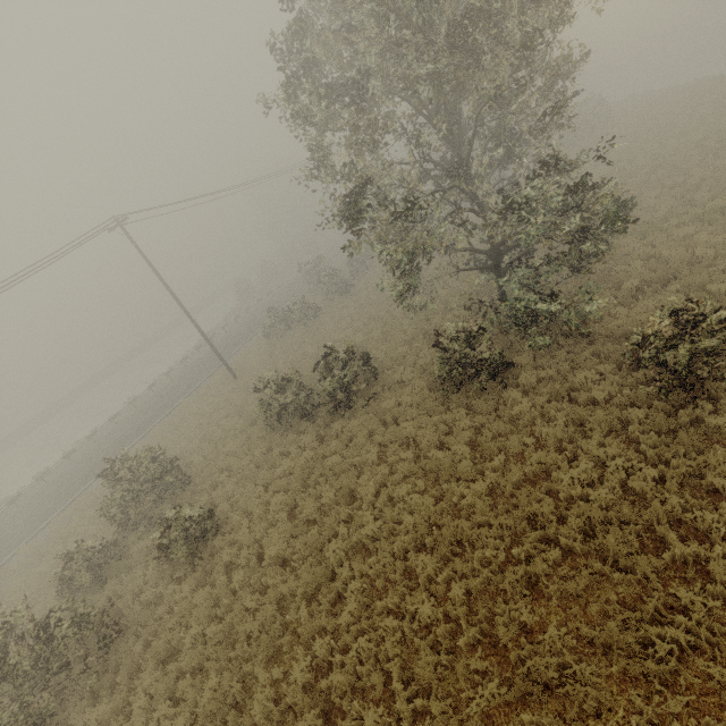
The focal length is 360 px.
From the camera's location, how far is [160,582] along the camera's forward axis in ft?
42.2

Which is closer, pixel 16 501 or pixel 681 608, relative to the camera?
pixel 681 608

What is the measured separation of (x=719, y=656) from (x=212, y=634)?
1114cm

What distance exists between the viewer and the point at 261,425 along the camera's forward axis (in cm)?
1867

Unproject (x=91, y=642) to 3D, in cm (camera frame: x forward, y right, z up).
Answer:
(1166, -873, -898)

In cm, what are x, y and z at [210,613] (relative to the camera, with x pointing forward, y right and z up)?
(1070, -450, -738)

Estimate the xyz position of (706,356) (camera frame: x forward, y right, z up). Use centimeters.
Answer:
(920, 870, 16)

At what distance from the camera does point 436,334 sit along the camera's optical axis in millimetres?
13016

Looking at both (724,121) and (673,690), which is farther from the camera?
(724,121)

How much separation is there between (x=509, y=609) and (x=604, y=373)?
24.6 feet

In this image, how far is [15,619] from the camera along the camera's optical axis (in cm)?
1001

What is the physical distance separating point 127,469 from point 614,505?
16.5m

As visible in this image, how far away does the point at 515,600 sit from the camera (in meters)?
7.55

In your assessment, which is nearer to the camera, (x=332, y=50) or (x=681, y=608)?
(x=681, y=608)

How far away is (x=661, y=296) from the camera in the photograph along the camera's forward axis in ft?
41.3

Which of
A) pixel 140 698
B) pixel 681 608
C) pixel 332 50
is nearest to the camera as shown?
pixel 681 608

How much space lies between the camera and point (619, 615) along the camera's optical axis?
620 centimetres

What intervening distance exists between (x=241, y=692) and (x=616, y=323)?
1538cm

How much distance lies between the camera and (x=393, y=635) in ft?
26.7

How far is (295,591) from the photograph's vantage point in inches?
394

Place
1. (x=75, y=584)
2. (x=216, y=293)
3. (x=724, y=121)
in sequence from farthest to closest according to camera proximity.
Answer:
(x=216, y=293) → (x=724, y=121) → (x=75, y=584)
